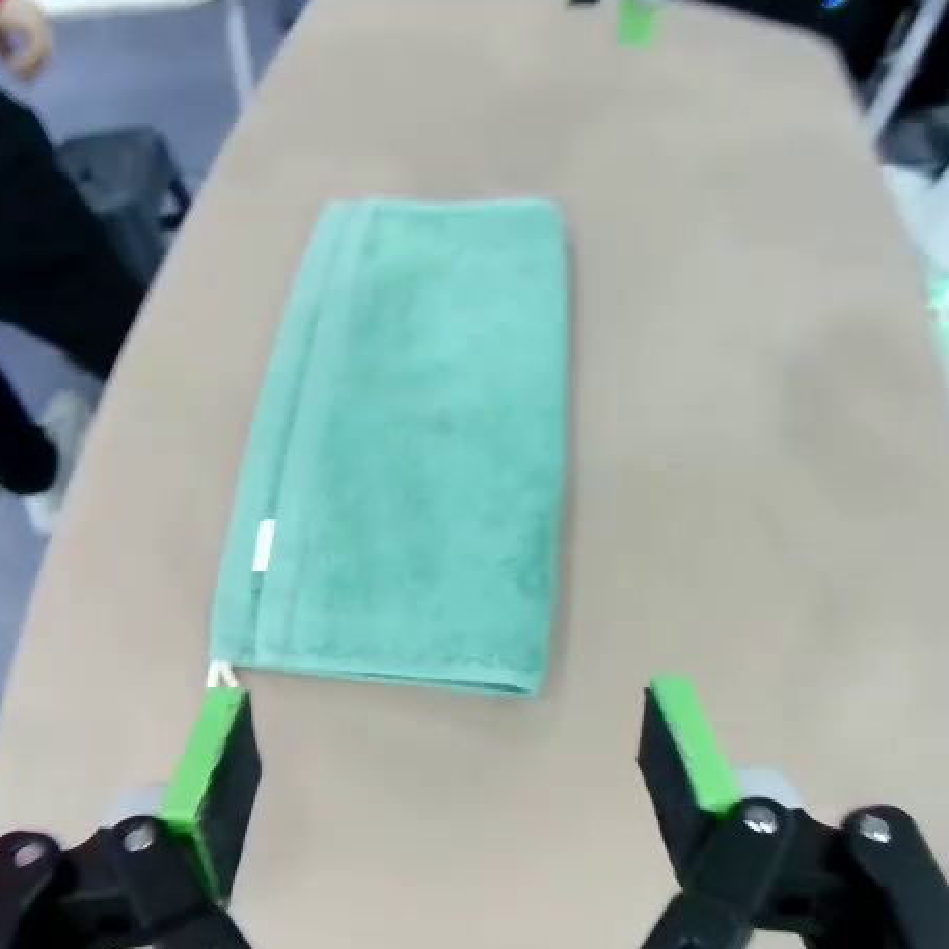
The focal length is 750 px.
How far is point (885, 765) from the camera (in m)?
0.368
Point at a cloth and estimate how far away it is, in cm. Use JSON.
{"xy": [393, 545], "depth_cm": 41.6}
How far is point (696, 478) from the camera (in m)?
0.444
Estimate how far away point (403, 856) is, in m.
0.345
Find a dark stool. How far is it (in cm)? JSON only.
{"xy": [125, 175], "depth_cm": 120.6}
